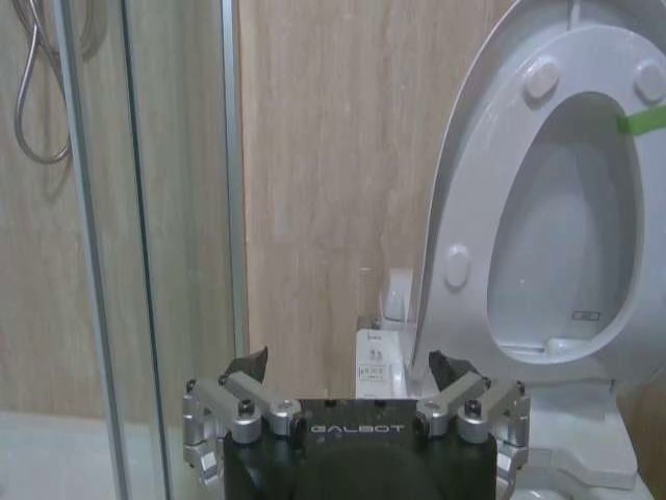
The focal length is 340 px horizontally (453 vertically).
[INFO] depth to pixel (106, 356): 41 cm
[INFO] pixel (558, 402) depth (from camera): 57 cm
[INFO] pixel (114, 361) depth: 43 cm
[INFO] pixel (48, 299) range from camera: 96 cm
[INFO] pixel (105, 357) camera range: 41 cm
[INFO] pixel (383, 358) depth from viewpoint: 63 cm
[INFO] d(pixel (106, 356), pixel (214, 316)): 41 cm
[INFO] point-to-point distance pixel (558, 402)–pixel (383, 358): 30 cm
